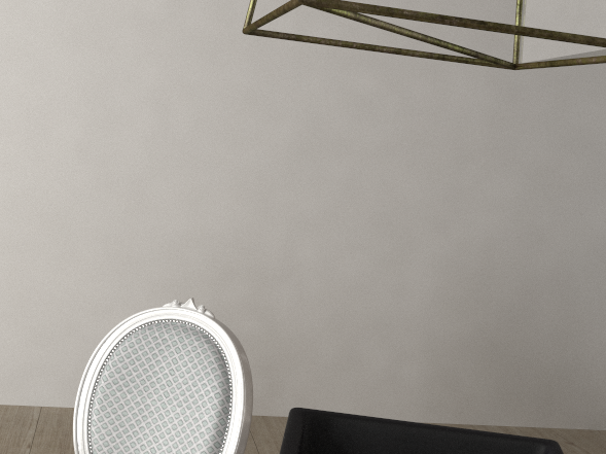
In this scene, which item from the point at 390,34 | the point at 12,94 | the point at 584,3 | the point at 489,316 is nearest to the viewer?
the point at 584,3

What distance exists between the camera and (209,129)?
3470mm

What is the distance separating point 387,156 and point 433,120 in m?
0.24

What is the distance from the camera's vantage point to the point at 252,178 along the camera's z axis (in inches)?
139

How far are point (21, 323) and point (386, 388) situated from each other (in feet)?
4.82

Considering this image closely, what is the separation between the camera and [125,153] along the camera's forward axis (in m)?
3.42

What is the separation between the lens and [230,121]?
348 cm

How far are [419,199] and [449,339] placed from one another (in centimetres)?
60

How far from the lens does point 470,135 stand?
3674 mm

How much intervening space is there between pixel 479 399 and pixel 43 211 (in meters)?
1.93

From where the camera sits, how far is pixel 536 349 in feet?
12.7

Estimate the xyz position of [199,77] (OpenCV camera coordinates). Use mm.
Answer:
(-390, -561, 3437)

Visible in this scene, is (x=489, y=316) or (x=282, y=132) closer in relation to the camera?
(x=282, y=132)

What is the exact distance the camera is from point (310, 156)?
3559mm

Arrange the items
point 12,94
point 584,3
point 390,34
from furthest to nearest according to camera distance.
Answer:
point 390,34, point 12,94, point 584,3

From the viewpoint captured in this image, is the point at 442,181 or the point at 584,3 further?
the point at 442,181

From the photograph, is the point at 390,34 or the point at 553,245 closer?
the point at 390,34

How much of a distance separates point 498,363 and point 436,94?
1.16 m

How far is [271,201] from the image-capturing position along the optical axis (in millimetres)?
3553

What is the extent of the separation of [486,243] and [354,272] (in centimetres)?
57

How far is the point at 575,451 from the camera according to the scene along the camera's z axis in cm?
365

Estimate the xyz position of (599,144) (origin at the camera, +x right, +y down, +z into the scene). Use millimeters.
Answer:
(1234, -343, 3790)

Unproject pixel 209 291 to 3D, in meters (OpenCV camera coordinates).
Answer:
(-0.36, 0.25, 3.55)
